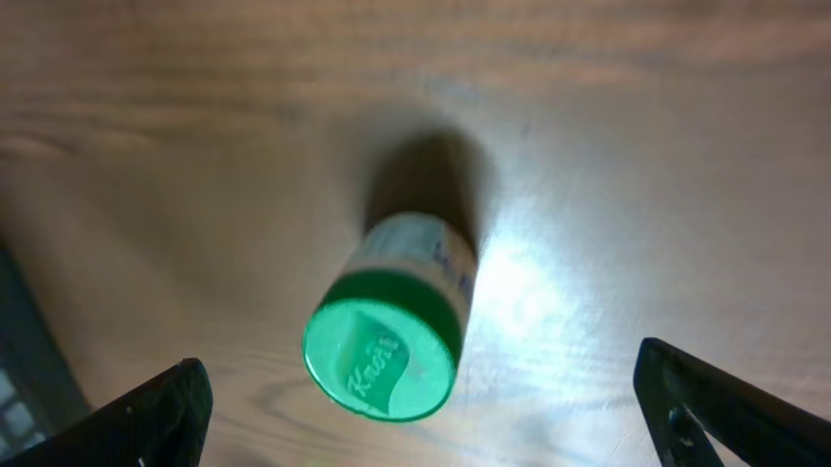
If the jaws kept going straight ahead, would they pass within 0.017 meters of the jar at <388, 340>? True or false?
False.
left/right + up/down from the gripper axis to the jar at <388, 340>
Left 0.009 meters and down 0.033 meters.
